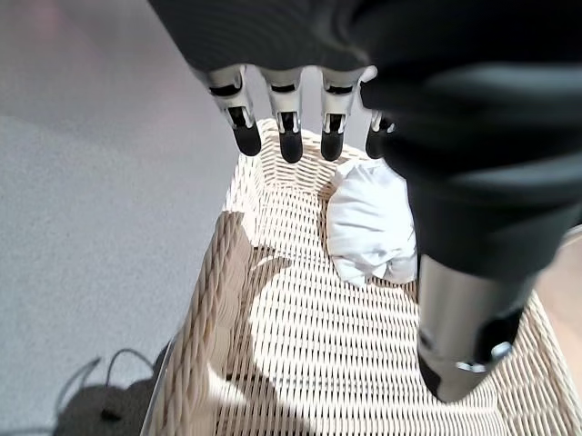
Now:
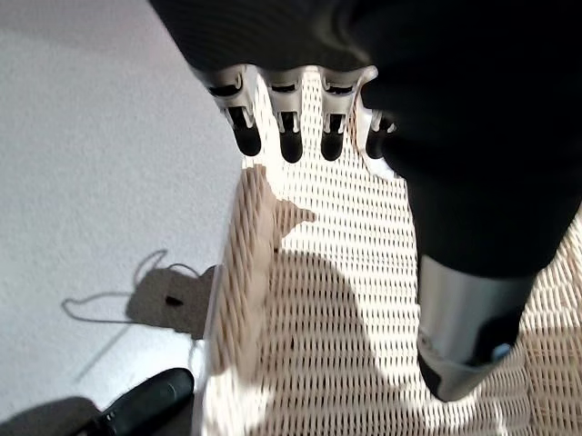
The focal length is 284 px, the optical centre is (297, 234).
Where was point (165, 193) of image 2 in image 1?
[126, 280]
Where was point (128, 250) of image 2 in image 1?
[68, 347]
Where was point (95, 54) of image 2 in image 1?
[83, 142]
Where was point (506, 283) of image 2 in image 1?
on the gripper
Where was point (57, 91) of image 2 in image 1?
[35, 172]
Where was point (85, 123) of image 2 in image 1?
[55, 204]
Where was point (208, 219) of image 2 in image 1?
[170, 311]
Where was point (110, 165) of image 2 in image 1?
[71, 249]
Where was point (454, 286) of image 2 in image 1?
on the gripper
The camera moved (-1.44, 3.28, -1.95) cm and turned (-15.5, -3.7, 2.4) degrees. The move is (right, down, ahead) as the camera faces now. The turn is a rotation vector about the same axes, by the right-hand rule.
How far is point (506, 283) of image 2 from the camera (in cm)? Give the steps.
Same point in image 1: it moves with the camera, so can't triangulate
Depth by eye ≈ 5.9 cm
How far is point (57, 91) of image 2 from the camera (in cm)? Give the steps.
Same point in image 1: (35, 172)
Lens distortion: small
Corrected for the turn = (35, 172) rotated by (15.5, 3.7, -2.4) degrees = (41, 102)
Shift in x = 41 - 57 = -16 px
Pixels from centre = 41 - 297 = -256 px
Depth = (focal length × move right - pixels from centre × move ahead) / shift = (284 × (-1.44) - (-256) × (-1.95)) / (-16) = (-408.96 - 499.2) / (-16) = -908.16 / (-16) = 56.8 cm
